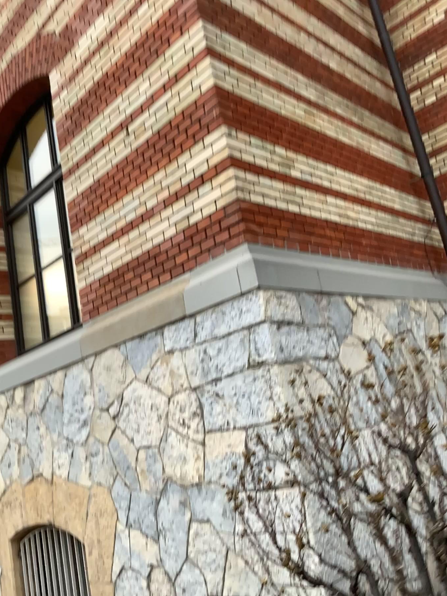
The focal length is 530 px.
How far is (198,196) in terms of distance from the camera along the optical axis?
3.38m

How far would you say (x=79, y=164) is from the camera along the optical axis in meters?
4.46

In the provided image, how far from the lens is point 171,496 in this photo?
331 cm

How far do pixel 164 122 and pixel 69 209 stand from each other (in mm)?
1389

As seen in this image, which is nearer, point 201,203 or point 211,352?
point 211,352

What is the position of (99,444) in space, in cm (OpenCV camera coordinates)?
(-90, 106, 385)

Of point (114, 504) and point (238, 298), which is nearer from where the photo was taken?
point (238, 298)

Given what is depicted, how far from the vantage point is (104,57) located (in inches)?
166

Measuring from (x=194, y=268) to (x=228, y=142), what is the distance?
32.5 inches

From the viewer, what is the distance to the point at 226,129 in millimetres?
3338

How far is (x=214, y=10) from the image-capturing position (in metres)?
3.65

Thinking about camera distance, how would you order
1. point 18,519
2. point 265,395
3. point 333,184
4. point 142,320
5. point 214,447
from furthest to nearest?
point 18,519
point 333,184
point 142,320
point 214,447
point 265,395

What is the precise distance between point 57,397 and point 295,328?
233 centimetres

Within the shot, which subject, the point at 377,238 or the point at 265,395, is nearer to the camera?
the point at 265,395

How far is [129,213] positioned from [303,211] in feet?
4.15

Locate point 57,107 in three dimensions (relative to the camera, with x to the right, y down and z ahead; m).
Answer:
(-1.51, -1.73, 4.78)

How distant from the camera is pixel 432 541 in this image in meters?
1.44

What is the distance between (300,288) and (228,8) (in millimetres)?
2174

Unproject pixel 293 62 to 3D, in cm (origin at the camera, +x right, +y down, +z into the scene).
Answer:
(56, -188, 421)

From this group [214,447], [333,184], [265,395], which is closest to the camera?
[265,395]

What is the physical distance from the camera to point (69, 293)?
4.52 meters

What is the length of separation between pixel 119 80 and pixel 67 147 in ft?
2.91

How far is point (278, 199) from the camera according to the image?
348 centimetres
